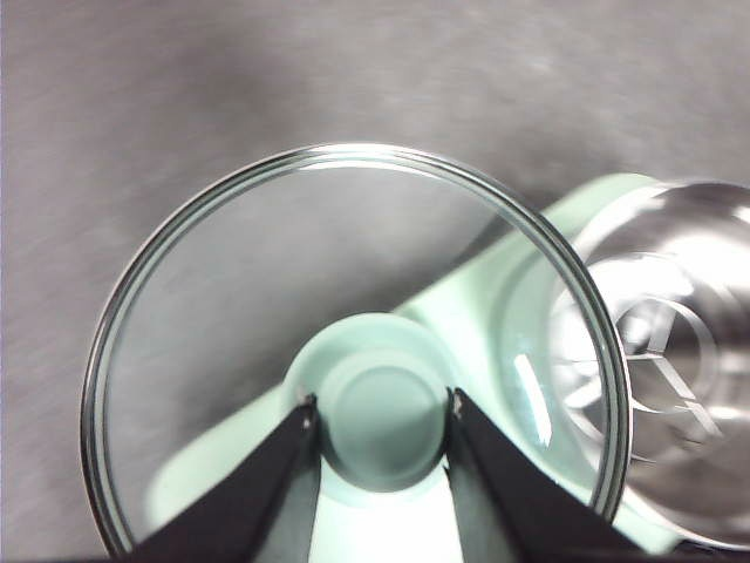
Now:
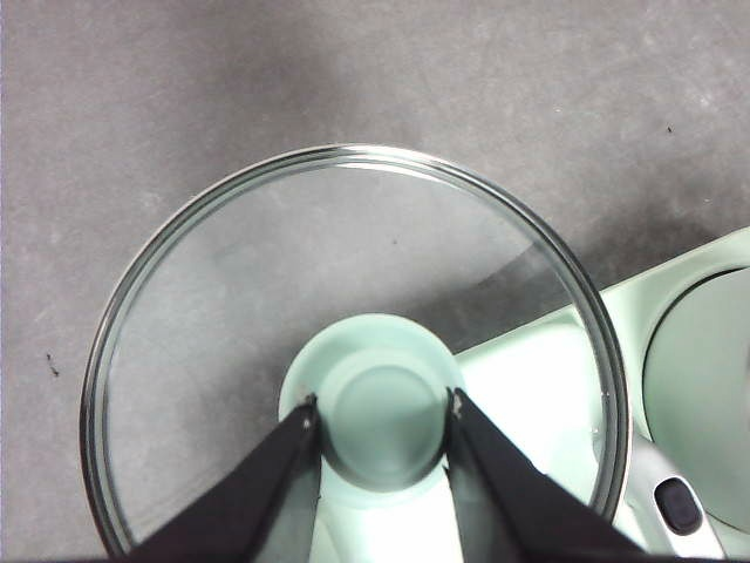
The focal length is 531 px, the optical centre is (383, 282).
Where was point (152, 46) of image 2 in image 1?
out of view
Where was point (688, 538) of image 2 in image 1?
hidden
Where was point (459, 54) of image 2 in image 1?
[288, 57]
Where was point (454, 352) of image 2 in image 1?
hidden
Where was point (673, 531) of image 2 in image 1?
hidden
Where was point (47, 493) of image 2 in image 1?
out of view
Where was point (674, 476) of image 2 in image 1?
hidden
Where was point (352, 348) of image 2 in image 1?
moved
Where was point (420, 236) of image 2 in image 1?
[271, 249]
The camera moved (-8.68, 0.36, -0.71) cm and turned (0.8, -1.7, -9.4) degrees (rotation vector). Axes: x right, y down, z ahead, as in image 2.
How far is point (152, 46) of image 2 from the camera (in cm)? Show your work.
Same point in image 1: out of view, so can't triangulate
Depth by eye ≈ 37.6 cm
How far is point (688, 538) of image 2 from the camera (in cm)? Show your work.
Same point in image 1: hidden, so can't triangulate
Depth by eye ≈ 22.9 cm
